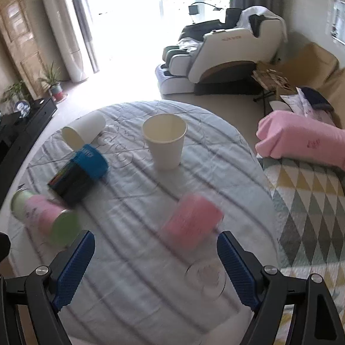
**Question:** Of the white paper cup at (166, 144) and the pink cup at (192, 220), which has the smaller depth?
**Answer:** The pink cup.

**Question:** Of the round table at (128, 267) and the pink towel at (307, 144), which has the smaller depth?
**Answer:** The round table.

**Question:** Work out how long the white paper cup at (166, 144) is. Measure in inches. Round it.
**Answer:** About 4 in.

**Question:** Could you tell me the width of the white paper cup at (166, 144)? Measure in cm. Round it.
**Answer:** About 7 cm.

